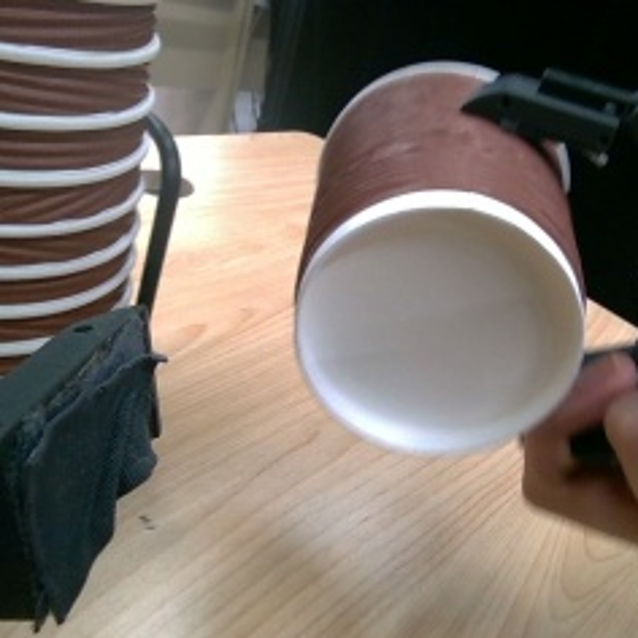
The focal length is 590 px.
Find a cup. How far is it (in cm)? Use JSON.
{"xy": [439, 320], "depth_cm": 13.0}
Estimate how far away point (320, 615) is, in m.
0.21
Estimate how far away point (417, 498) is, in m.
0.27
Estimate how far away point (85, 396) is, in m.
0.07
